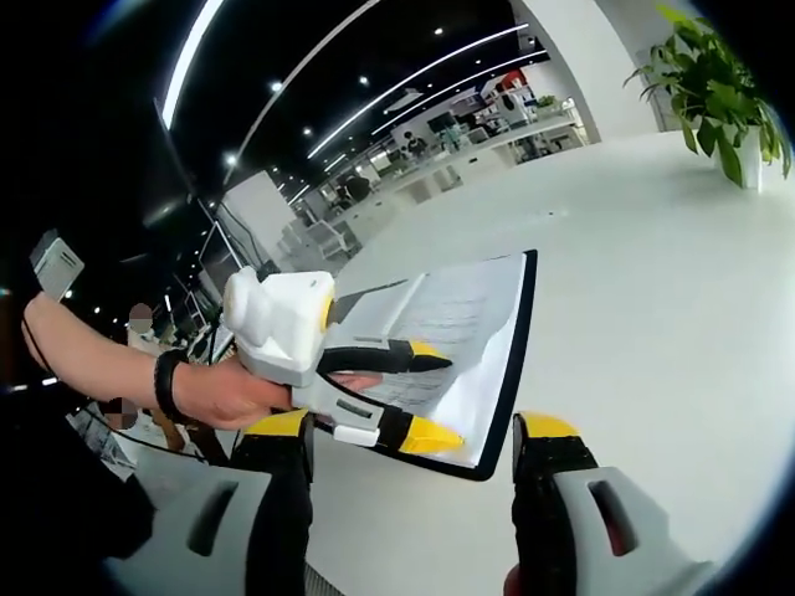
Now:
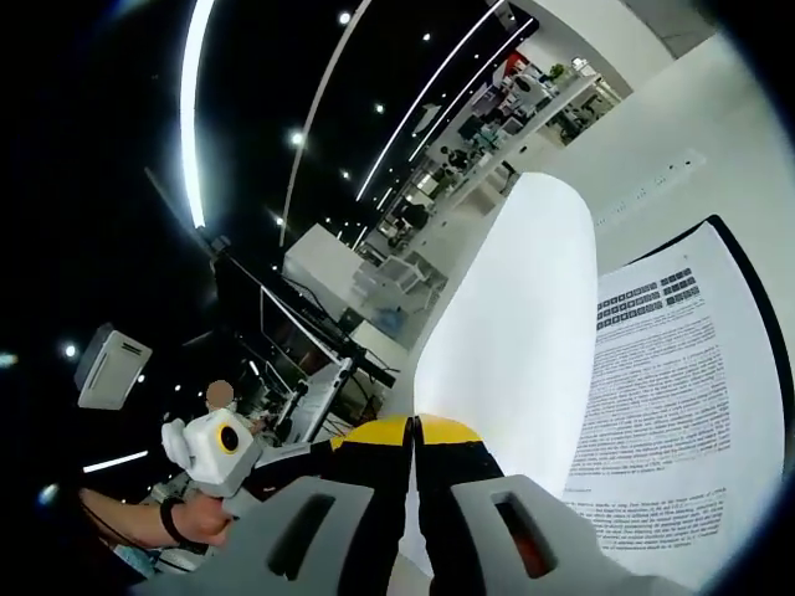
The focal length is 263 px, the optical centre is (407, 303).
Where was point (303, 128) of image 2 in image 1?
[284, 80]
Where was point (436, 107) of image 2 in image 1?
[418, 93]
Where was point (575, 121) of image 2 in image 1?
[541, 149]
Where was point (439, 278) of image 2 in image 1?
[357, 249]
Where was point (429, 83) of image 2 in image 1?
[420, 71]
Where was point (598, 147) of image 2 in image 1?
[511, 182]
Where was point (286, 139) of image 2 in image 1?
[266, 84]
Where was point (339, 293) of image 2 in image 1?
[265, 244]
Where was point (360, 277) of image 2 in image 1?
[289, 233]
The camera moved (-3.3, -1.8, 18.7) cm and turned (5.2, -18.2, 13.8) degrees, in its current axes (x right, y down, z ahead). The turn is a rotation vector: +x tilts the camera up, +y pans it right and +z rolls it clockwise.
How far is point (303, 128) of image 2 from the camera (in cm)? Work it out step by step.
Same point in image 1: (284, 80)
Lens distortion: too large to triangulate
Estimated depth ≈ 247.7 cm
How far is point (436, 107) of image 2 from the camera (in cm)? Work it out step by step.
Same point in image 1: (418, 93)
Lens distortion: too large to triangulate
Estimated depth ≈ 438.7 cm
